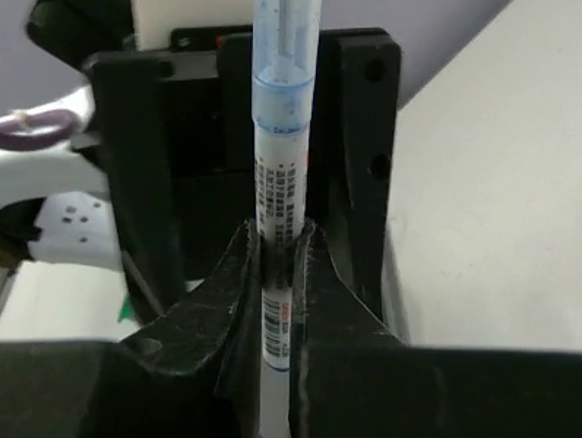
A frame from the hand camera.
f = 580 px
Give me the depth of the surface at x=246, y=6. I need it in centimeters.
19.3 centimeters.
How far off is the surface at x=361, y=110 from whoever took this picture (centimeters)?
Somewhere near 18.7 centimeters.
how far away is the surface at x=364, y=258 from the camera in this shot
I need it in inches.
7.5 inches.
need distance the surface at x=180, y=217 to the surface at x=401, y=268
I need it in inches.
The distance is about 17.1 inches.
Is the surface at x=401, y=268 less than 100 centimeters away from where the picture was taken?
yep
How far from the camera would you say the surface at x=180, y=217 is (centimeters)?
It's about 20.8 centimeters away.
